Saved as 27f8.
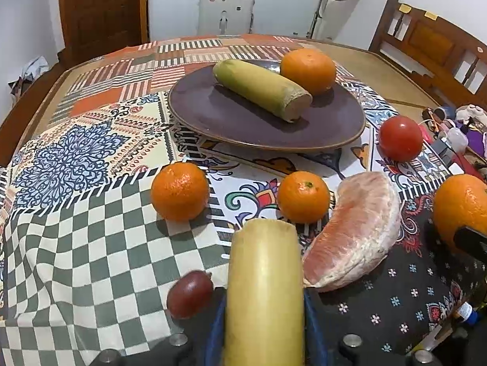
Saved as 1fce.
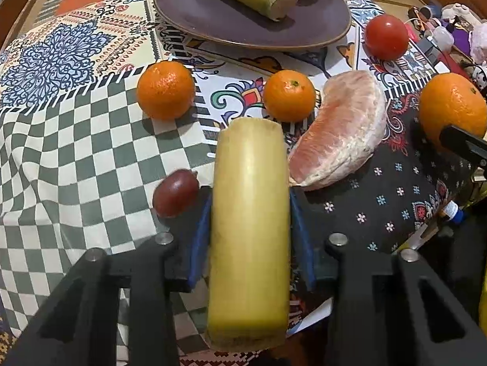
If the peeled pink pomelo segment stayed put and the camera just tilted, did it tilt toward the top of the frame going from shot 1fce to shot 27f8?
Yes
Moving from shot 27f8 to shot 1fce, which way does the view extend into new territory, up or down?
Down
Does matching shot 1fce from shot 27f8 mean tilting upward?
No
